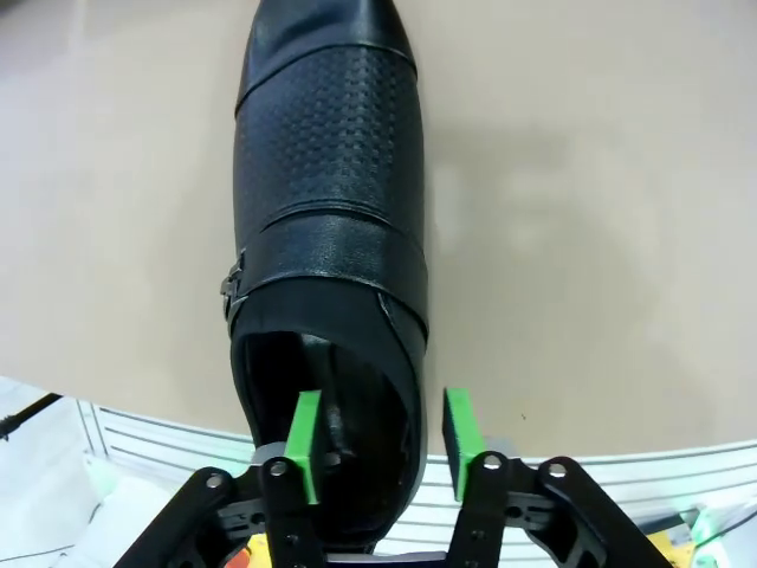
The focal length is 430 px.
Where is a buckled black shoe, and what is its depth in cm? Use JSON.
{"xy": [324, 289], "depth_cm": 12.0}
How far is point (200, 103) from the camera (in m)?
0.206
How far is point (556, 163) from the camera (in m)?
0.190
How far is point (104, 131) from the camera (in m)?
0.219
